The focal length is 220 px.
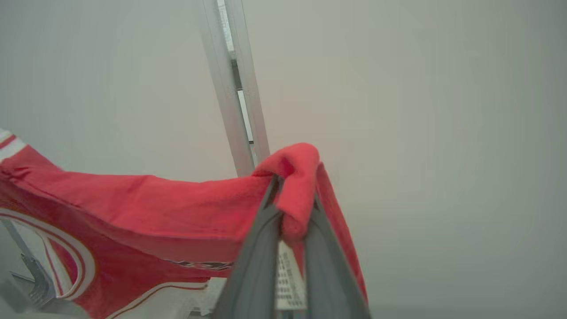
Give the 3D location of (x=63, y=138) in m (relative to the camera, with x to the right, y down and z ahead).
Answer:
(-0.539, -0.049, 0.517)

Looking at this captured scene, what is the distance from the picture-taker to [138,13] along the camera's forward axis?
1.302 feet

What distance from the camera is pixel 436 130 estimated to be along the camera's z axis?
36.9 cm

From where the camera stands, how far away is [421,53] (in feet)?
1.112

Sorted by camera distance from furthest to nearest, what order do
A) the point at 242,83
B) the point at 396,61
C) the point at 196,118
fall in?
the point at 196,118, the point at 242,83, the point at 396,61

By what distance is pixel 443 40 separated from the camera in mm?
328

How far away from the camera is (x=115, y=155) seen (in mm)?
504

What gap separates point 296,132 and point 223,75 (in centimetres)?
17.2

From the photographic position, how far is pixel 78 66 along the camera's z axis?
45.0 centimetres

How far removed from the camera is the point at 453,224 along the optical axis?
0.416 metres

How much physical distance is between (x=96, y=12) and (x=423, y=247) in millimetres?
804

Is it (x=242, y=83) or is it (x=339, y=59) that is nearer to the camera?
(x=339, y=59)

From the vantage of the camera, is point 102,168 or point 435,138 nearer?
point 435,138

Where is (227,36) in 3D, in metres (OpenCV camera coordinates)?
(-0.099, -0.217, 0.385)

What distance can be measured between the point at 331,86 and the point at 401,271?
0.417m

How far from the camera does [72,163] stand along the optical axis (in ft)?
1.756

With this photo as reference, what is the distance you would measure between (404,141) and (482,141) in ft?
0.413
